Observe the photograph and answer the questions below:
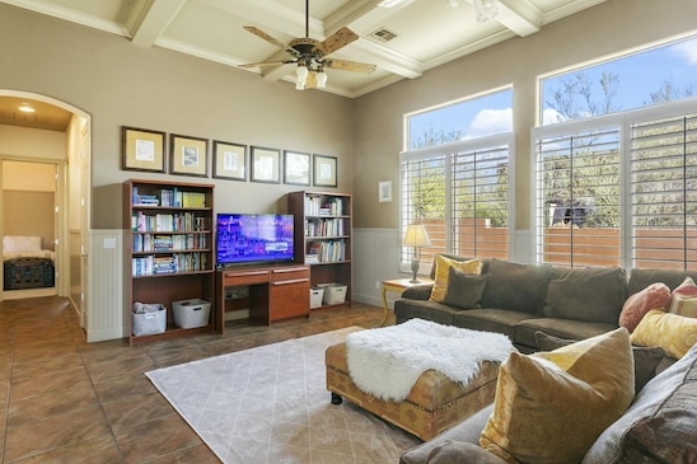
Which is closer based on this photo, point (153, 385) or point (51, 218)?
point (153, 385)

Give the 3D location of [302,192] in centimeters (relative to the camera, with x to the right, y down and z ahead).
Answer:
(-62, -53, 560)

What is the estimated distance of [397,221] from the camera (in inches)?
231

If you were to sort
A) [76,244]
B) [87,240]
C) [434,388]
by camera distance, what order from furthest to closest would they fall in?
[76,244]
[87,240]
[434,388]

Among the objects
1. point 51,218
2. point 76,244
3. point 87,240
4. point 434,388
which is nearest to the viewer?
point 434,388

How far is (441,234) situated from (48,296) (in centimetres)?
683

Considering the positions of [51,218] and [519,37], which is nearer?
[519,37]

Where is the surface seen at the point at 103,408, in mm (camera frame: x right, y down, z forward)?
(-1644, 1195, 2828)

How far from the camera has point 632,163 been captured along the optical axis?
3.54m

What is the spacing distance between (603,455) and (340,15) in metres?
4.33

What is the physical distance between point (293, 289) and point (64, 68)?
3358 millimetres

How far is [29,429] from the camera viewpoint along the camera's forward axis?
2566mm

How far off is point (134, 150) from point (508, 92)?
426 centimetres

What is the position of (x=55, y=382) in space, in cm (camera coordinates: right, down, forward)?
(-230, 119, 333)

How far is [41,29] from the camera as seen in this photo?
424 cm

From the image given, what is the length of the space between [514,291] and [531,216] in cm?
98

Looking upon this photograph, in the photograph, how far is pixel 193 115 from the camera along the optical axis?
515cm

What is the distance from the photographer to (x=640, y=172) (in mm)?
3481

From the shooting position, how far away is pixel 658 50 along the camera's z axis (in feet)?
11.5

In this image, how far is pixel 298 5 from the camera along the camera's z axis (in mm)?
4088

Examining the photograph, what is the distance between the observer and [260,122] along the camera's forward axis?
18.6 ft

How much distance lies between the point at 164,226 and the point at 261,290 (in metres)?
1.36

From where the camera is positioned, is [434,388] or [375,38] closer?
[434,388]
